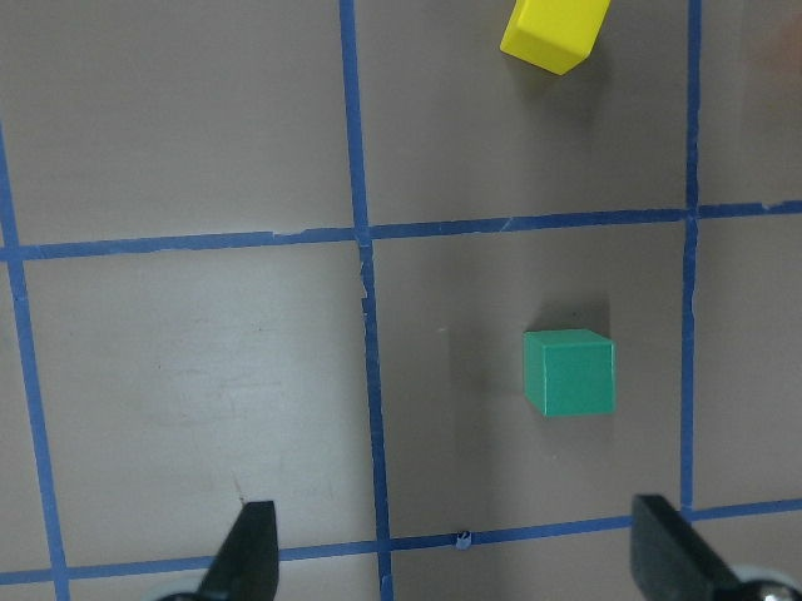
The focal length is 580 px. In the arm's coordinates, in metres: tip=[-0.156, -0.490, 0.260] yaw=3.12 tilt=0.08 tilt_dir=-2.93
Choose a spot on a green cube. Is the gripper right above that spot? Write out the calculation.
Green cube: at (569, 363)
Where the gripper would land: (394, 347)
Gap right in the picture: about 0.113 m
Gap up in the picture: about -0.006 m
Picture right, in the arm's axes = (cos(yaw), sin(yaw)) = (cos(3.12), sin(3.12)) = (-1.000, 0.022)
Picture up, in the arm's axes = (-sin(yaw), cos(yaw)) = (-0.022, -1.000)
Move = gap right * picture right + gap up * picture up = 0.113 * (-1.000, 0.022) + (-0.006) * (-0.022, -1.000) = (-0.113, 0.008) m
Target = tip + move = (-0.156, -0.490) + (-0.113, 0.008) = (-0.269, -0.482) m
Length of the move = sqrt((-0.113)^2 + 0.008^2) = 0.113 m
Lined up (within 0.02 m)? 0.113 >= 0.02, so no
